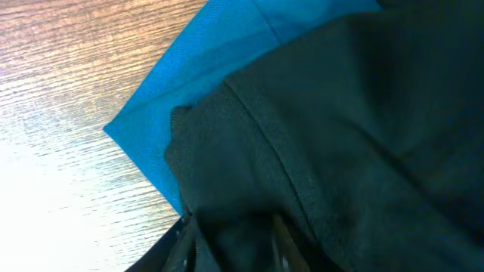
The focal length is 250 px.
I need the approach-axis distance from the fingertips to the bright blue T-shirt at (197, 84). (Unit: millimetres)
Approx. 53 millimetres.

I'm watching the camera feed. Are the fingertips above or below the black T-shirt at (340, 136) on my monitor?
The fingertips appear below the black T-shirt at (340, 136) in the photo.

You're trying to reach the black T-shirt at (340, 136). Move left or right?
That's right.

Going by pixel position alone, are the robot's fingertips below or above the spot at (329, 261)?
In the shot, the robot's fingertips are above the spot at (329, 261).

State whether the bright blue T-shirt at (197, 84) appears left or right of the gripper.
Going by the photo, left.

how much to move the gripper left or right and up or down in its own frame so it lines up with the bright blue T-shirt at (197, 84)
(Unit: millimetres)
You'd move 22 millimetres left and 43 millimetres up.

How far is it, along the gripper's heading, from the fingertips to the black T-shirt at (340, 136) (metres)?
0.033 metres forward.

